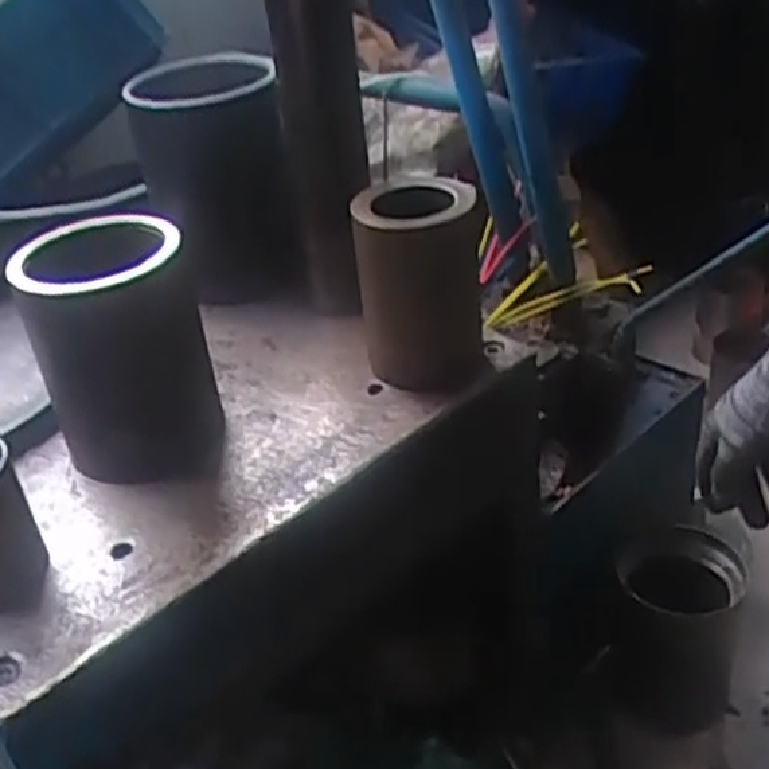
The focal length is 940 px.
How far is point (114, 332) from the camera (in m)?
0.589
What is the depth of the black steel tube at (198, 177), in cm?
80.9
